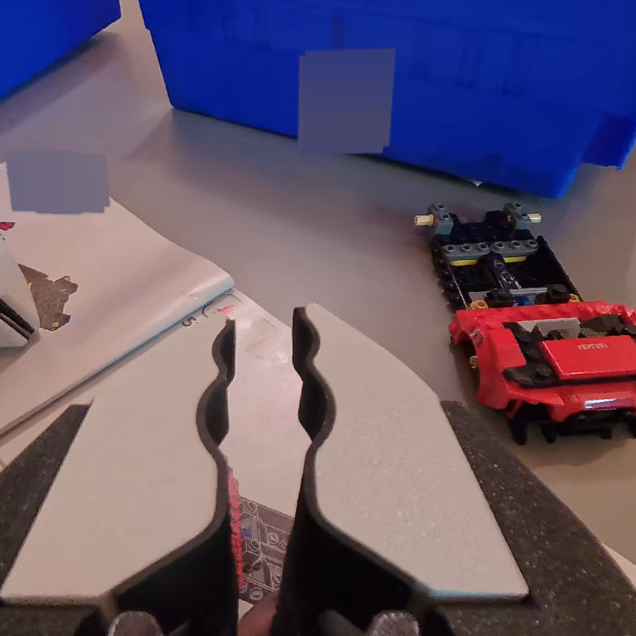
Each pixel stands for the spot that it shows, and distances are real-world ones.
Prompt: What is the direct line distance between the spot at 182,486 and the spot at 471,466?
Response: about 4.6cm

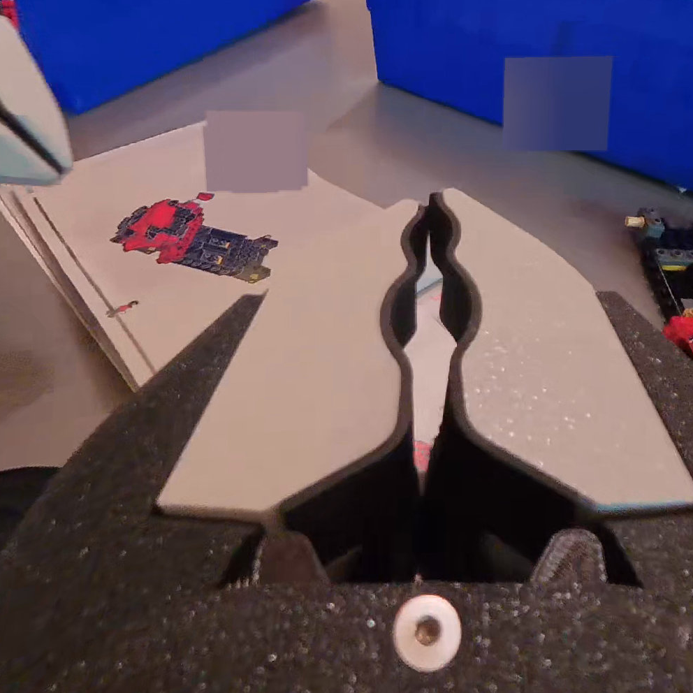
Prompt: What is the direct line distance between the spot at 325,558 and the spot at 283,297?
Response: about 4.0cm

